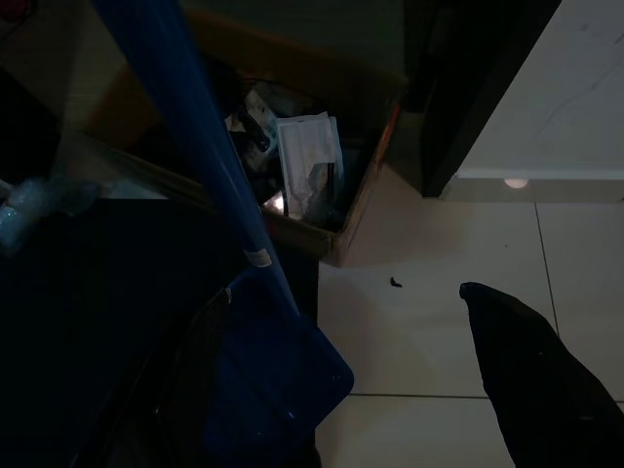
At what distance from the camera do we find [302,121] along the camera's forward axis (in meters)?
0.630

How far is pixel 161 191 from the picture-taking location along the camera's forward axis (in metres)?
0.730

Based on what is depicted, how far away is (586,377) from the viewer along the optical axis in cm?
7.1

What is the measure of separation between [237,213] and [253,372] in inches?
20.25

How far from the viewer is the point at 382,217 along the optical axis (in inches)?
28.72

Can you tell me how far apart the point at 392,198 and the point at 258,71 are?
0.339m

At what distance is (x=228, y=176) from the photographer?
157 millimetres

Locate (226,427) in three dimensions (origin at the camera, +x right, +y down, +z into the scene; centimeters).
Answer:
(-13.1, 31.5, 61.6)

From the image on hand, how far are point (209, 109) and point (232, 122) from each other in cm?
57.3

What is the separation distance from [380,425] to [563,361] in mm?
621

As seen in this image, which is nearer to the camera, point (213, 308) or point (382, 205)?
point (213, 308)

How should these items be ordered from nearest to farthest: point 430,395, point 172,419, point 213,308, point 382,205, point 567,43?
1. point 172,419
2. point 213,308
3. point 567,43
4. point 430,395
5. point 382,205

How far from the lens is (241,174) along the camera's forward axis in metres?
0.165

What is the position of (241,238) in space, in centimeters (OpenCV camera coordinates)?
(-3.7, 0.5, 21.5)

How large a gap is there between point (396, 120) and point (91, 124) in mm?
501

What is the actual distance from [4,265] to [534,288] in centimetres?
97.7

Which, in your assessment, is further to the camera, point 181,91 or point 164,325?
point 181,91

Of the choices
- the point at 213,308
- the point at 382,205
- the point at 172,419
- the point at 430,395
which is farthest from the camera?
the point at 382,205

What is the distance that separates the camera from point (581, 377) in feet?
0.231

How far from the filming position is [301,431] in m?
0.598

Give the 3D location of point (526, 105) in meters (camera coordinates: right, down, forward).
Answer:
(0.285, -0.161, 0.509)

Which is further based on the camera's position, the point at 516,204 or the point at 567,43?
the point at 516,204

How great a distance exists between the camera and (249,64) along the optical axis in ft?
2.305
